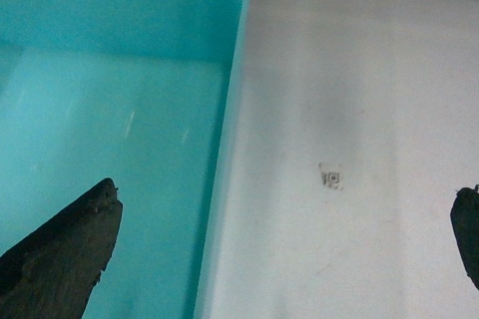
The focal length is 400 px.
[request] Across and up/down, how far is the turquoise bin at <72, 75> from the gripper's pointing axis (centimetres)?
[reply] left 17.2 centimeters, then down 8.8 centimeters
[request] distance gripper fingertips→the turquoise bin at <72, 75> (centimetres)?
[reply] 30.8 centimeters
